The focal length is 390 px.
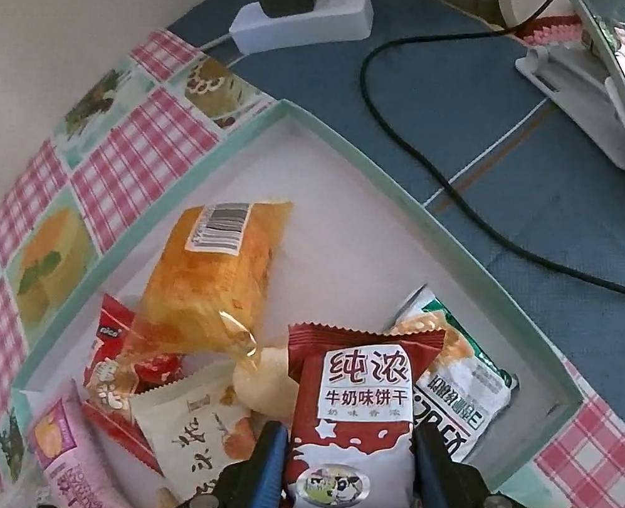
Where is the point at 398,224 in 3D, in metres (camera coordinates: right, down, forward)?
(0.045, -0.016, 0.200)

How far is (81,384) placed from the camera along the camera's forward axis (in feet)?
0.753

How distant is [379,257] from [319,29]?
20.5 cm

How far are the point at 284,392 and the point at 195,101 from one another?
0.833ft

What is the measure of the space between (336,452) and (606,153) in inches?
9.08

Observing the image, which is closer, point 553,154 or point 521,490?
point 521,490

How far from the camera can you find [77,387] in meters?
0.227

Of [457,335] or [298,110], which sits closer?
[457,335]

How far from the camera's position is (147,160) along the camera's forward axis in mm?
290

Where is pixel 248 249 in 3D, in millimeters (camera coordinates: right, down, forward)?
(-29, -2, 172)

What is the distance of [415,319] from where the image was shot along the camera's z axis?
0.157m

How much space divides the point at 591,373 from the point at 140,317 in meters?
0.215

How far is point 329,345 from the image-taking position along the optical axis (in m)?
0.137

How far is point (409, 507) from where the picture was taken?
0.084 meters

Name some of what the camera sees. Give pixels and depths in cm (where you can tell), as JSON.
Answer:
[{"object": "stand", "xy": [581, 101], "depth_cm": 20.0}, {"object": "black charger", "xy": [301, 7], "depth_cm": 26.3}, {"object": "looping black cable", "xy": [496, 233]}]

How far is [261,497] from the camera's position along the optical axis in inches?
2.92

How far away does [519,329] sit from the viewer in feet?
0.494
